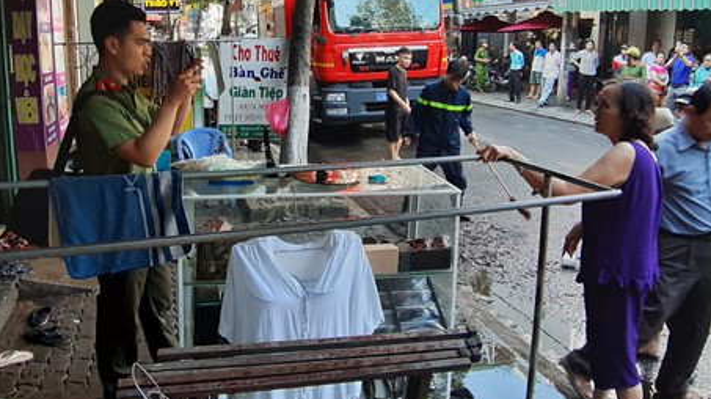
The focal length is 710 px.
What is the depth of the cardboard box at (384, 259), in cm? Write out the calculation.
Edges: (365, 253), (399, 253)
Actual span ≈ 15.6 cm
Apparent span = 399 - 365 = 34 px
Distance = focal length * actual span / apparent span = 710 * 15.6 / 34 = 325.8 cm
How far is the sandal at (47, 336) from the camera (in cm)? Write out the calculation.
Edges: (24, 338), (68, 336)
Actual span ≈ 27.5 cm
Apparent span = sqrt((68 - 24)^2 + (338 - 336)^2) = 44 px
Distance = focal length * actual span / apparent span = 710 * 27.5 / 44 = 443.8 cm
